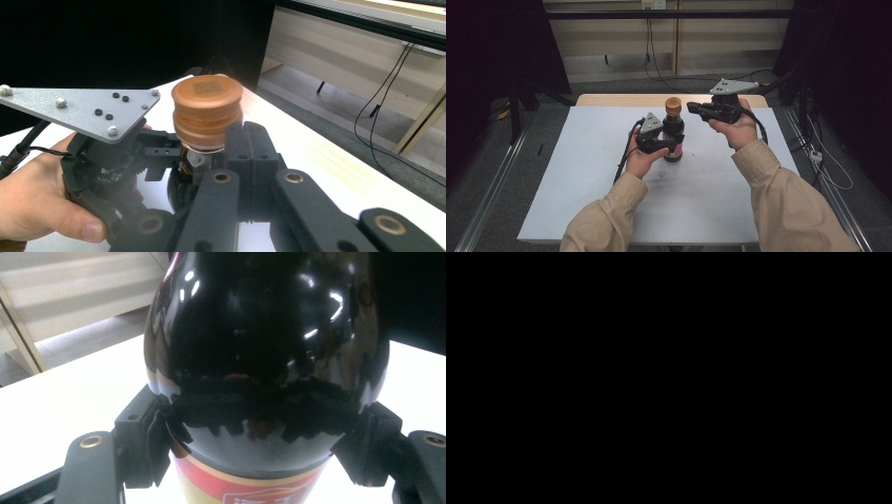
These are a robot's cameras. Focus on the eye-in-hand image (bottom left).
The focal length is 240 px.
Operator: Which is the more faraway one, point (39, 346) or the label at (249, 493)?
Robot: Point (39, 346).
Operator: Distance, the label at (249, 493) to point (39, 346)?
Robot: 188.0 centimeters.
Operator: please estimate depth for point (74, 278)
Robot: 123.3 centimeters.
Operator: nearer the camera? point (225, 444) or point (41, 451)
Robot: Point (225, 444).
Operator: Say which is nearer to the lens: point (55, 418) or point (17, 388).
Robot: Point (55, 418).
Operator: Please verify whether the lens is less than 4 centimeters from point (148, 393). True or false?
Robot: False.
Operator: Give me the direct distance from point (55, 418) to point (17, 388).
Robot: 11.8 centimeters.
